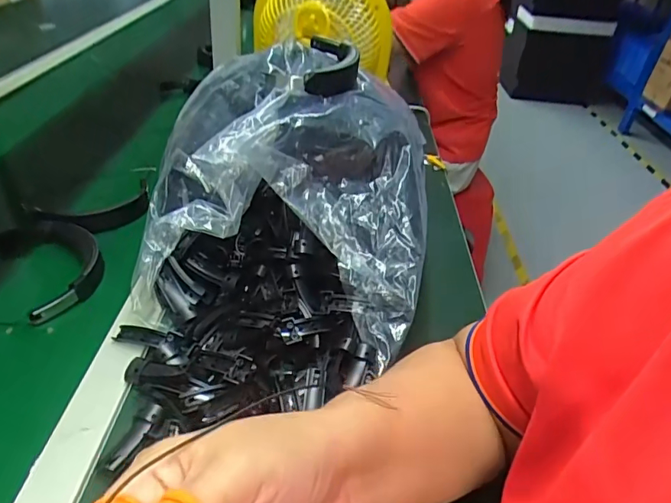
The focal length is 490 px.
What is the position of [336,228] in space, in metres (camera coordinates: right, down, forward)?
(0.001, -0.024, 0.496)

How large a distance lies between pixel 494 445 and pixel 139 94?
97.1 centimetres

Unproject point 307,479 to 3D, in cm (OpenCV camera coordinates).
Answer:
(-1.1, 9.0, 19.2)

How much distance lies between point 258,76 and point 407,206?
0.697 feet

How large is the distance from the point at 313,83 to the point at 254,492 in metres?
0.43

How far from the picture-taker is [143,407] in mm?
399

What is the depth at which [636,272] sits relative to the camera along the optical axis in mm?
228

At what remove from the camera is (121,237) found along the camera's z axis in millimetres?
678

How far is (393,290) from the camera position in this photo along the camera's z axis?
46.6 cm

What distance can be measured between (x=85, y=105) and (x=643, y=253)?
103.6cm

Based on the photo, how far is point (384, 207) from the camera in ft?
1.64

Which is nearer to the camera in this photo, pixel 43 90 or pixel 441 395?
pixel 441 395

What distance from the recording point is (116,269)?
68.3 cm

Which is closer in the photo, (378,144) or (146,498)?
(146,498)

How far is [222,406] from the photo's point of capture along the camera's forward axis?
0.40 m

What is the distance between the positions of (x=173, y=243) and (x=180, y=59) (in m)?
0.84

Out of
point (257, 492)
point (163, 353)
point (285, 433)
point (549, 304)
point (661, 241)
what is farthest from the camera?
point (163, 353)

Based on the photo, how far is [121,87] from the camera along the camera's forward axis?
3.245ft

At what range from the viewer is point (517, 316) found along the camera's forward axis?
297 mm

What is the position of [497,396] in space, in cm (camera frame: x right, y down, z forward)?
(10.6, 9.5, 31.8)

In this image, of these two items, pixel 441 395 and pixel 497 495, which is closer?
pixel 441 395

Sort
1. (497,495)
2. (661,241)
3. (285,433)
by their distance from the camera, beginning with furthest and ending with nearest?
(497,495) > (661,241) > (285,433)
